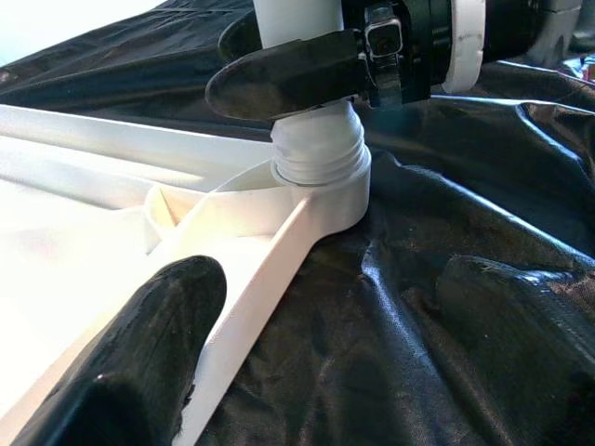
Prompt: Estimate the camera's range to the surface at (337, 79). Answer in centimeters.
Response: 13.7 cm or so.

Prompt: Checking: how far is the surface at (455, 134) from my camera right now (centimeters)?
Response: About 22.7 cm.

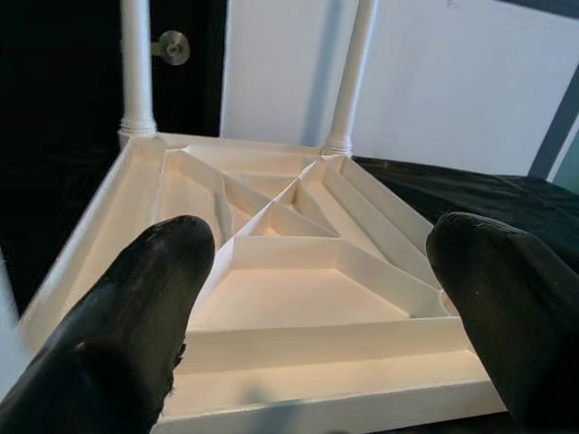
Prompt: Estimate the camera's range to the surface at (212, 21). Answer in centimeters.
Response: 65.0 cm or so.

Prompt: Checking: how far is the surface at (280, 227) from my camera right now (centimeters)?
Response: About 38.8 cm.

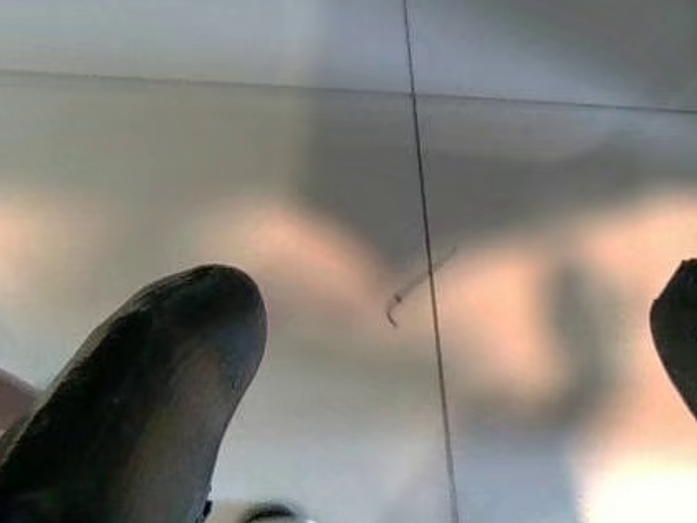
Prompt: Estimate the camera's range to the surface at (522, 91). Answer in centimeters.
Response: 82.7 cm or so.

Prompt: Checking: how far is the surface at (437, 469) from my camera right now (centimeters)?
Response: About 62.9 cm.

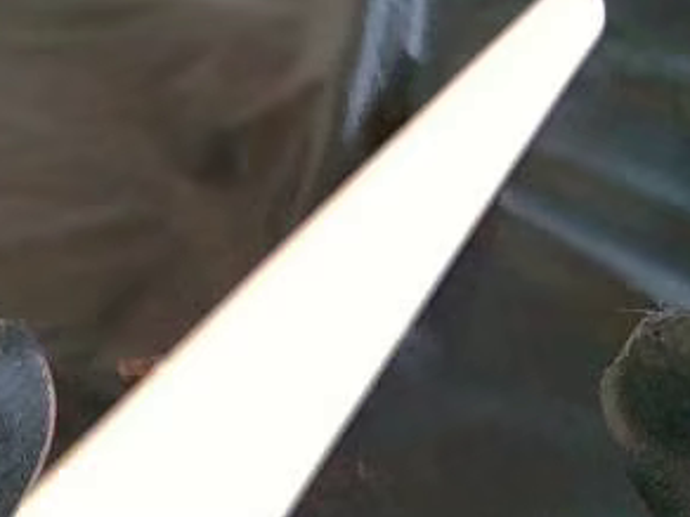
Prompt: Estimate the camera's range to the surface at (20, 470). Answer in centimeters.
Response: 9.2 cm or so.

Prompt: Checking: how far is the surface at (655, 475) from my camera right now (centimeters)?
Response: About 9.7 cm.

